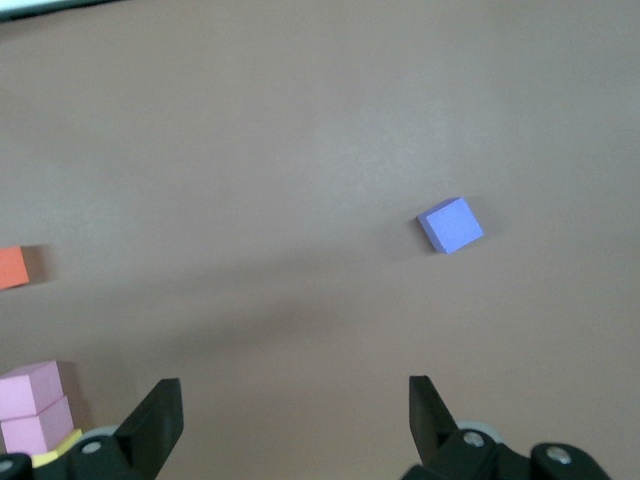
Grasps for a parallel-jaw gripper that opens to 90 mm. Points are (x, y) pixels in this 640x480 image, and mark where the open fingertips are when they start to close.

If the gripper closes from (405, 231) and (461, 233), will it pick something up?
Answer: No

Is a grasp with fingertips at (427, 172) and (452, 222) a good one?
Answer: No

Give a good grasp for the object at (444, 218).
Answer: [[419, 236], [476, 214]]

